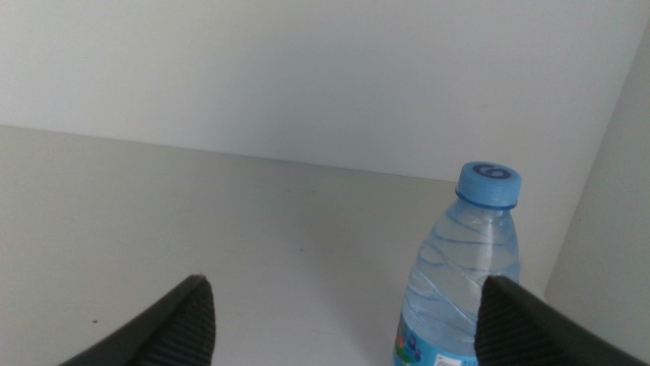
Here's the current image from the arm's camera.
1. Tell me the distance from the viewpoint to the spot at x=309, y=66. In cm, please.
60cm
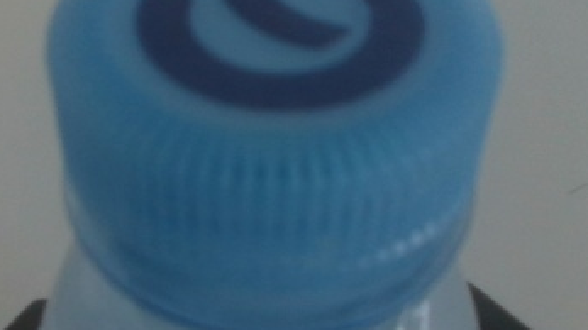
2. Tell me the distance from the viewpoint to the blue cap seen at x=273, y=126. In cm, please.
29cm
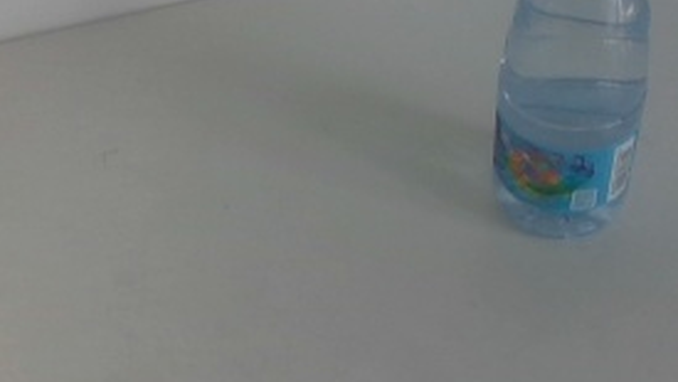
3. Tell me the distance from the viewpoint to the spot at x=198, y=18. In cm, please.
69cm
